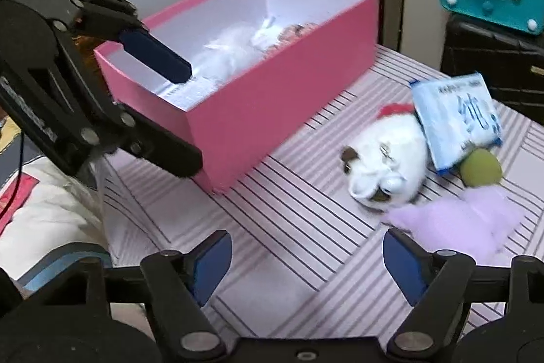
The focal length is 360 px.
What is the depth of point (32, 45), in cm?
11.7
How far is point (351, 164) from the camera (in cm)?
29.7
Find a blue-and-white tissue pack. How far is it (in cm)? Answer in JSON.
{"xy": [455, 109], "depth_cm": 31.6}
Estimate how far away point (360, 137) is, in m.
0.305
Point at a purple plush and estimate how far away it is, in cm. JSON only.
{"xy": [474, 223], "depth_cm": 26.3}
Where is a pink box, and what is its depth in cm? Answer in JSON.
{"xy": [239, 124], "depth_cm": 32.2}
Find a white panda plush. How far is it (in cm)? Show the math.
Location: (385, 162)
Edge pixels: (373, 122), (399, 205)
Size in the image = √((399 − 373)² + (205 − 122)²) = 87 px
Actual size ≈ 7.3 cm
Distance from the camera = focal length × actual size / size in the image = 360 × 7.3 / 87 = 30.2 cm
